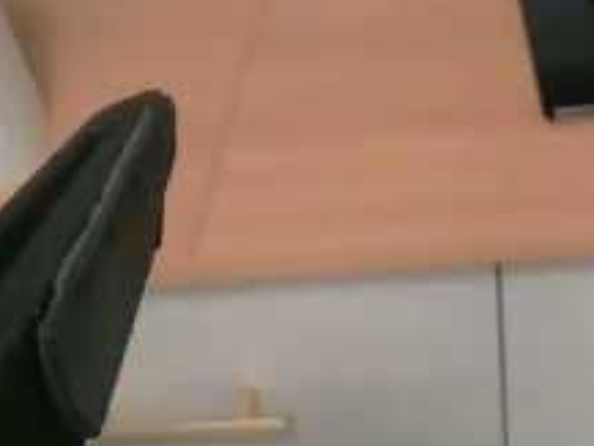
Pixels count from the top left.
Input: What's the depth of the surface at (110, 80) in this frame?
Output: 23.7 in
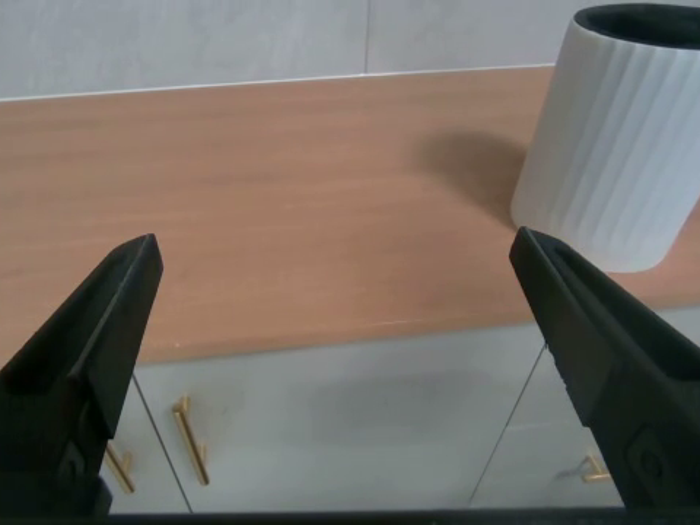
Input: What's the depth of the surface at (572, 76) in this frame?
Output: 15.4 in
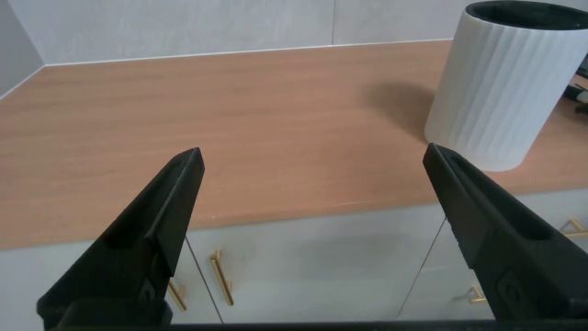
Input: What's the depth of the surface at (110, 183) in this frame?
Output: 16.4 in
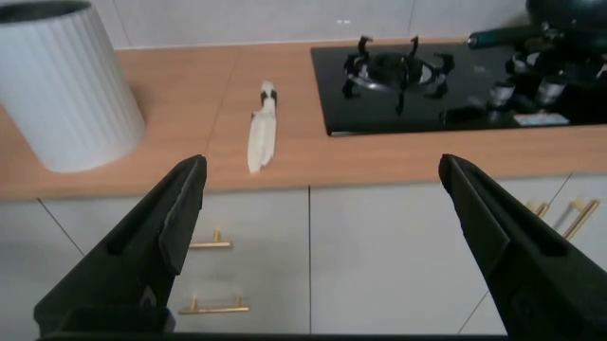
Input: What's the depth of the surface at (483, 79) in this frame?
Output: 25.5 in
